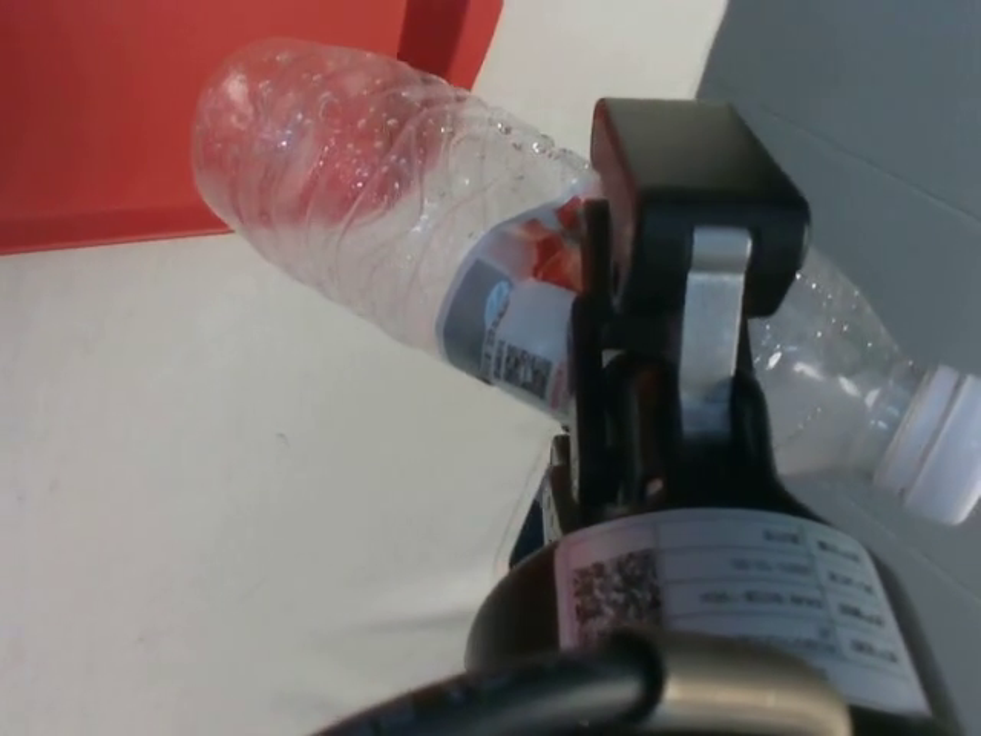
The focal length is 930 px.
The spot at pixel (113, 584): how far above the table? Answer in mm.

0

